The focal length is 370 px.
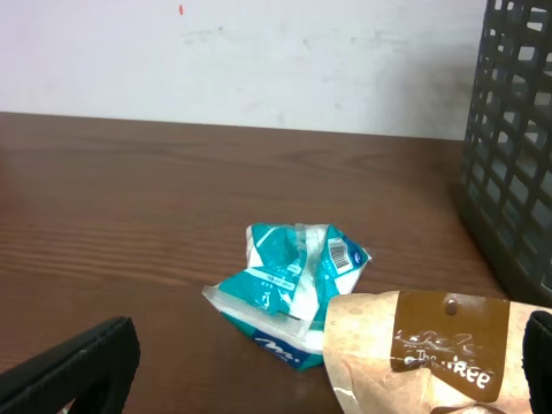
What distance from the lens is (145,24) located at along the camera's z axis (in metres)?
0.565

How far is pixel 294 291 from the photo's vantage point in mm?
243

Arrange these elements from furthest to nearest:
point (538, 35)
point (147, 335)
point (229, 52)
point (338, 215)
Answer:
point (229, 52)
point (338, 215)
point (538, 35)
point (147, 335)

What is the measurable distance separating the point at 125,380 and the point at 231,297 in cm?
15.0

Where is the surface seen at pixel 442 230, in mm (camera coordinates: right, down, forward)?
(179, 25, 385)

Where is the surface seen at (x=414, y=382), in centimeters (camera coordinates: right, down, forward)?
(8.1, 10.2, 20.9)

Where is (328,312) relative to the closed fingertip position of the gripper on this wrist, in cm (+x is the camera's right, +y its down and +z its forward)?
(2.5, 3.3, 14.0)

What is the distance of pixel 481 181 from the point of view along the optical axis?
35.2cm

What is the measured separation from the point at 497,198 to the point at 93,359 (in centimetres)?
35.0

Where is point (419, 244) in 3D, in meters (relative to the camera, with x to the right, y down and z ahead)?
(0.146, 0.038, 0.367)

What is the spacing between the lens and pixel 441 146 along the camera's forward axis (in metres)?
0.563

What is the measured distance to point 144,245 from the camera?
0.375m

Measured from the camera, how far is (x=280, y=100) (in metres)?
0.593

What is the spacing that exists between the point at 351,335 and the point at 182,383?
0.118 metres

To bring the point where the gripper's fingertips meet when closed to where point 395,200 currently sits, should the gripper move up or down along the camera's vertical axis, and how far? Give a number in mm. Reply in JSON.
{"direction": "up", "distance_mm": 42}

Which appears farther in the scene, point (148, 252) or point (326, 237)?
point (148, 252)

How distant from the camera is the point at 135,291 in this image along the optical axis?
0.324 meters

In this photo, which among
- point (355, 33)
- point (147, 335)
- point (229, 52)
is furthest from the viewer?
point (229, 52)

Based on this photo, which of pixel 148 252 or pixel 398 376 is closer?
pixel 398 376

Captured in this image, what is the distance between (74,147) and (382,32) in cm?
46.7

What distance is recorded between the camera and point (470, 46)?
0.504m

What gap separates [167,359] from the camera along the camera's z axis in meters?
0.269

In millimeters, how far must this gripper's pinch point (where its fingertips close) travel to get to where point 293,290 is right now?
150

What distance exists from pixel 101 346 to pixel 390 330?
185 mm

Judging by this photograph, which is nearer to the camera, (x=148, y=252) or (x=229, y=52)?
(x=148, y=252)

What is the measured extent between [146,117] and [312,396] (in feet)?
1.779

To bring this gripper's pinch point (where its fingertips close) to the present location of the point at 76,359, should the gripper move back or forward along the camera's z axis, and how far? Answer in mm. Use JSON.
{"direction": "back", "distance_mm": 19}
